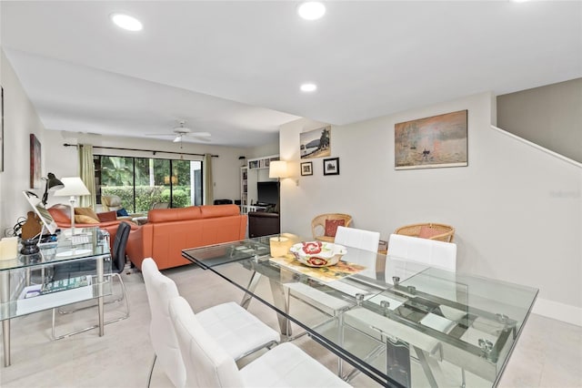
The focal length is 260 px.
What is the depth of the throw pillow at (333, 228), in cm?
410.5
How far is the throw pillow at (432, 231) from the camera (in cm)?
314.8
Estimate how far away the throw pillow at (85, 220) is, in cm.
386.9
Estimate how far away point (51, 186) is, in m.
2.566
